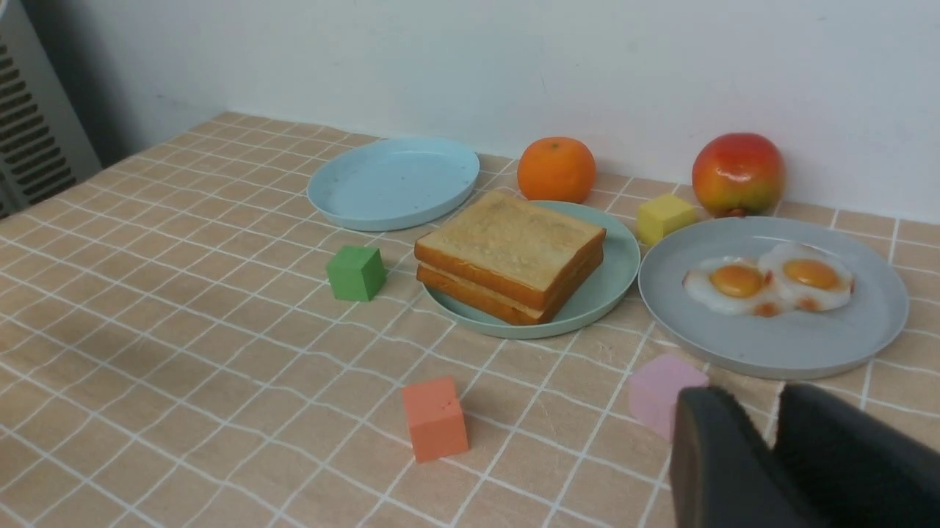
Edge to edge, the slices spans 12.5 cm.
The range from the camera to the grey-blue plate is 46.9 cm.
In terms of distance to the camera, between the slices and the pink cube the larger belongs to the slices.
